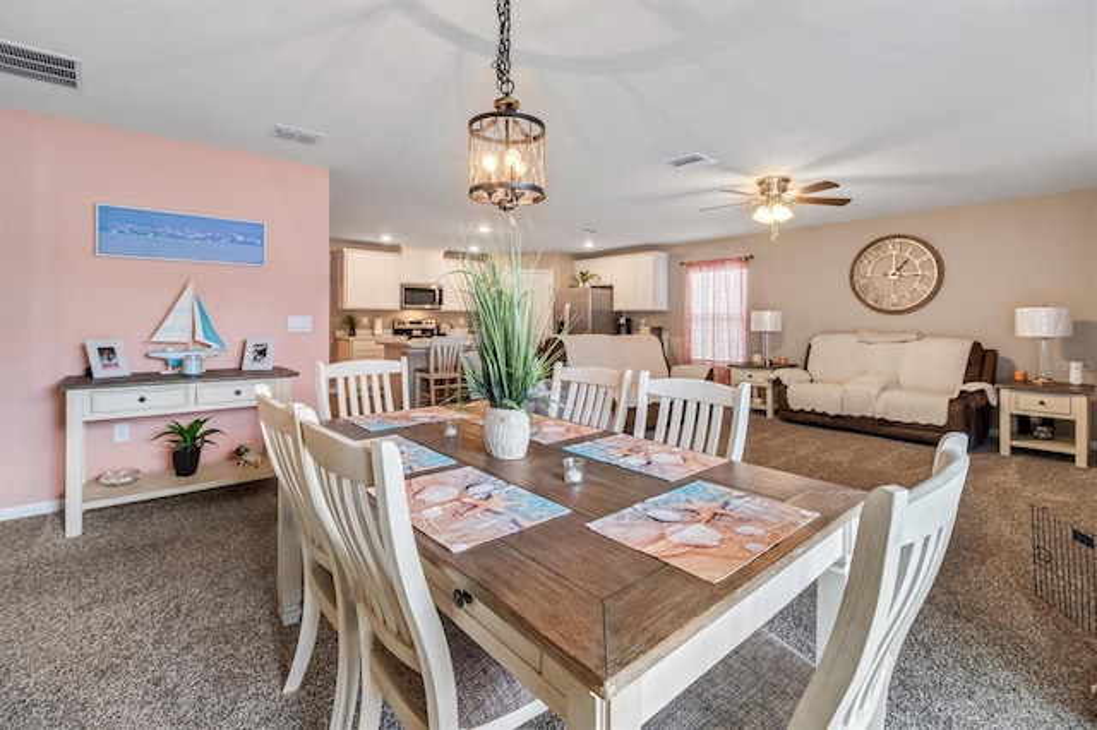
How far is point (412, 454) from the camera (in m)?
1.644
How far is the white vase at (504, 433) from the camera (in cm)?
163.9
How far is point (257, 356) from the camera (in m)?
3.520
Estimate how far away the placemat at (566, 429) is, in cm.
201.8
